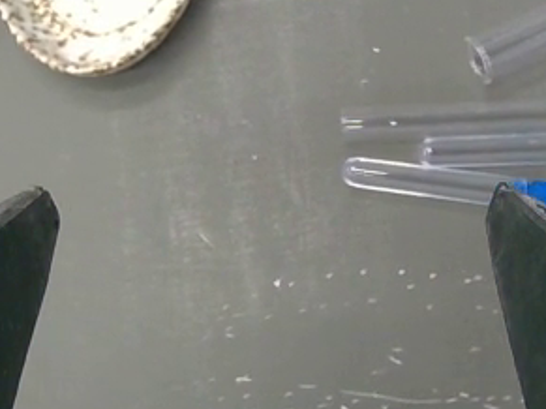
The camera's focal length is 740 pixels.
**The spot at (199, 338) and the spot at (406, 344): distance? Give it in centimetres. Tell me briefly.**
roughly 8.5 centimeters

**Next, the distance between the spot at (400, 137) and the spot at (400, 45). Give it in centimetres. Tell me briefly.**
Approximately 4.2 centimeters.

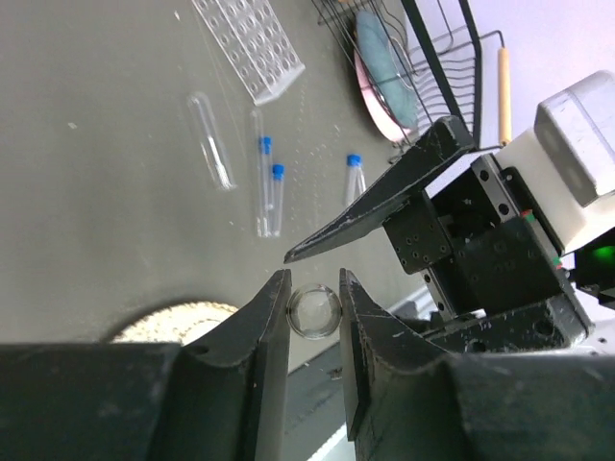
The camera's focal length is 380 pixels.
**The spot at (481, 205) and the spot at (469, 16): distance? Give it in centimetres. Tell me briefly.**
roughly 68.5 centimeters

**Next, the distance between the spot at (36, 18) and the spot at (314, 202). Give it in centimetres. Tell me briefly.**
Approximately 34.0 centimeters.

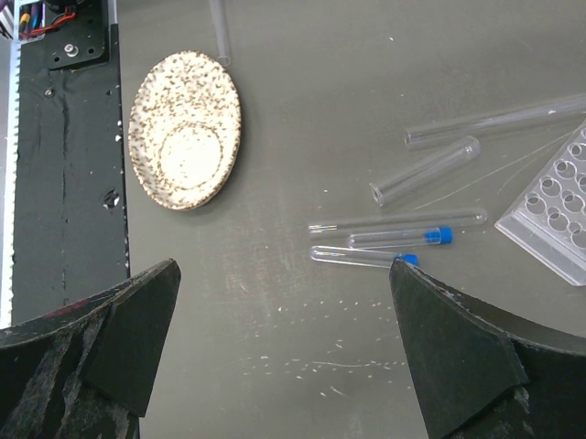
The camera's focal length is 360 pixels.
**The spot at (557, 126) and the spot at (203, 361): distance? Give it in centimetres. Tell me briefly.**
roughly 36.8 centimeters

**Next, the distance between the spot at (550, 48) and the spot at (451, 406). Give it in centimetres. Tell me briefly.**
Approximately 37.0 centimeters.

